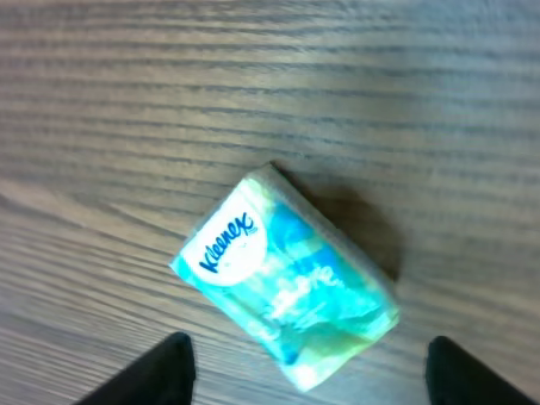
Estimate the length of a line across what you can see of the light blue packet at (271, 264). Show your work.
True size ~ 7.1 cm
Edge pixels: (215, 210), (360, 350)
Size in the image = sqrt((360 - 215)**2 + (350 - 210)**2) = 202 px
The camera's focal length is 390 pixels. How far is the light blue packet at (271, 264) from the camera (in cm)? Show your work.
Depth = focal length * true size / size in the image = 390 * 7.1 / 202 = 13.7 cm
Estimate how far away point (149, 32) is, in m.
0.150
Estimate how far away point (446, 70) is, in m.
0.136
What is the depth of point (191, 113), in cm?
15.5
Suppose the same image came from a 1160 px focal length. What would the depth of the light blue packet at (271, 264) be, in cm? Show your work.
Depth = focal length * true size / size in the image = 1160 * 7.1 / 202 = 40.8 cm
